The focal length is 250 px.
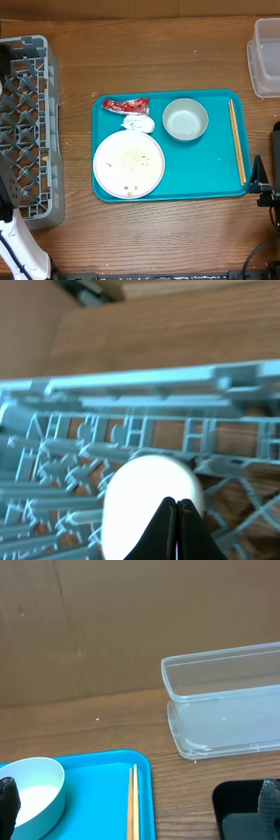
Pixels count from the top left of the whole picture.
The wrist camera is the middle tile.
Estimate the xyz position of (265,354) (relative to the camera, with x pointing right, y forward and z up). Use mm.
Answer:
(126, 241, 66)

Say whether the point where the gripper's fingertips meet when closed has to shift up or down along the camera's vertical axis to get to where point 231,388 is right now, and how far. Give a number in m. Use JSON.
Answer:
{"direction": "up", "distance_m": 0.056}

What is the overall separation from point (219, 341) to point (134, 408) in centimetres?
12.2

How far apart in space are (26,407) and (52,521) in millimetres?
157

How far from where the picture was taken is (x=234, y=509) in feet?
0.714

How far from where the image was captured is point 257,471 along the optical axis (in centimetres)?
21.4

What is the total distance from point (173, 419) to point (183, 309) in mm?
150

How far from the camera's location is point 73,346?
42.4 cm

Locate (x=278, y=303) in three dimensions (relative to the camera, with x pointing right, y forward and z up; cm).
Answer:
(14.5, 24.7, 12.3)

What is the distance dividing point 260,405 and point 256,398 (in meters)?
0.053

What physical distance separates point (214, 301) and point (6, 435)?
1.068ft

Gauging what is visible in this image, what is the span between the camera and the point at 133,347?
0.346m

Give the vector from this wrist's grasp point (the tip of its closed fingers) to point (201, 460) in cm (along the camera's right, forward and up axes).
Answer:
(4.5, 14.1, -0.4)

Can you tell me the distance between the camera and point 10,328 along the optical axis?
415 mm

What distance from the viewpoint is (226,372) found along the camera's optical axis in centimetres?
15.4

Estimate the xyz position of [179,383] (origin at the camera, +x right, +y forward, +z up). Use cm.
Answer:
(2.7, 17.3, 2.5)

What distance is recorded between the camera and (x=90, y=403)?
0.895 feet

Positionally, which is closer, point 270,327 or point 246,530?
point 246,530

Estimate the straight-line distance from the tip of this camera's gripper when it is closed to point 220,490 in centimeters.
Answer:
15.2

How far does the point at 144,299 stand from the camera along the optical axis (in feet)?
1.179

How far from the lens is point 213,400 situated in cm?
19.4

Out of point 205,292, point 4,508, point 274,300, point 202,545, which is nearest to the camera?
point 202,545

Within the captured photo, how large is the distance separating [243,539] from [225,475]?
0.056 meters

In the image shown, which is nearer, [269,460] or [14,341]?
[269,460]

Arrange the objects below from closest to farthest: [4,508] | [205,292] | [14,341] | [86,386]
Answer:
[86,386] < [205,292] < [4,508] < [14,341]

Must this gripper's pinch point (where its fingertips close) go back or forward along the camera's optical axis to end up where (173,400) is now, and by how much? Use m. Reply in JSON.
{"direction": "forward", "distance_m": 0.119}

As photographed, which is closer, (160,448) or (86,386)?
(86,386)
